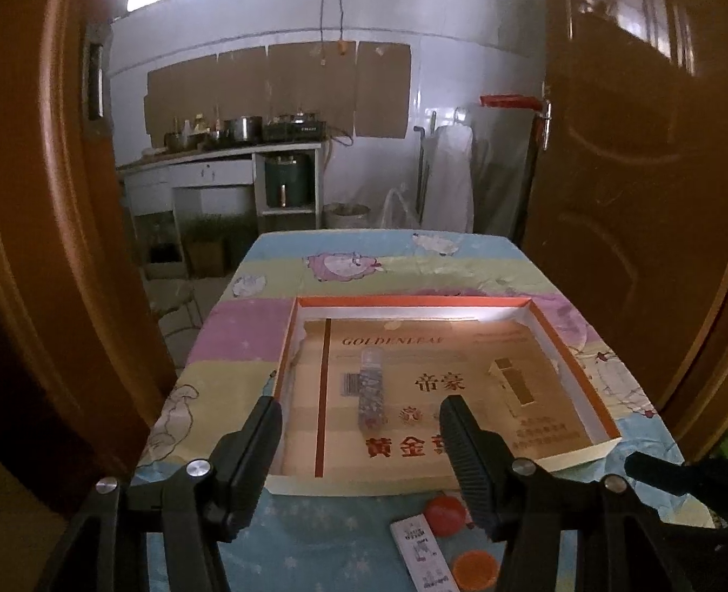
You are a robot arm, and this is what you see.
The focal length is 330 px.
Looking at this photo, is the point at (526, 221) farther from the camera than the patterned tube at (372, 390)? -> Yes.
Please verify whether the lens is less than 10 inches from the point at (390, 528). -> Yes.
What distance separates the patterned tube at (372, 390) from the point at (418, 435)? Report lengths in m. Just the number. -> 0.056
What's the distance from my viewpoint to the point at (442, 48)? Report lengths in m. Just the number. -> 1.656
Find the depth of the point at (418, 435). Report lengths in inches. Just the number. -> 10.2
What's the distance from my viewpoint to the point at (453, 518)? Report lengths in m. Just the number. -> 0.185
